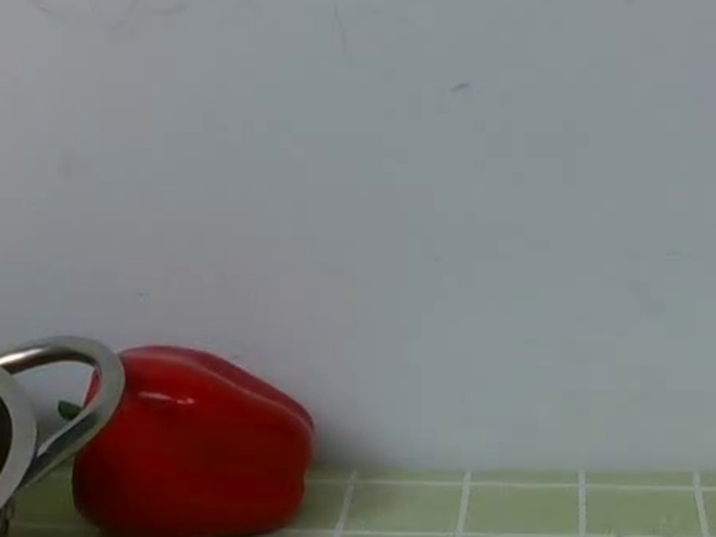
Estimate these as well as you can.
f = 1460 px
Is the spot at pixel [683, 444] more distant from the camera than 0.27 m? Answer in JSON.
=> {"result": true}
Could you tell me how far apart the spot at pixel [295, 332] and the spot at pixel [304, 116] really are, in meters? Answer in JSON.
=> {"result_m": 0.090}
Tell me how far into the scene the spot at pixel [459, 442] sits, measured from the camera. [meters] Answer in JSON.
=> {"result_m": 0.604}
Say how far the spot at pixel [263, 15] is from the spot at pixel [459, 442]. [meters] Answer in JSON.
=> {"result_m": 0.191}
How far back from the lens is the spot at pixel [428, 31], in meters? Answer in JSON.
=> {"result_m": 0.541}
What depth does the camera see the spot at pixel [216, 476] at, in meters? Answer in JSON.
=> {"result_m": 0.540}
Looking at this photo, what's the depth of the spot at pixel [304, 116], in meters? Answer in JSON.
=> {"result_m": 0.560}
Let me know the depth of the spot at pixel [295, 332]. [meters] Answer in JSON.
=> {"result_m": 0.594}
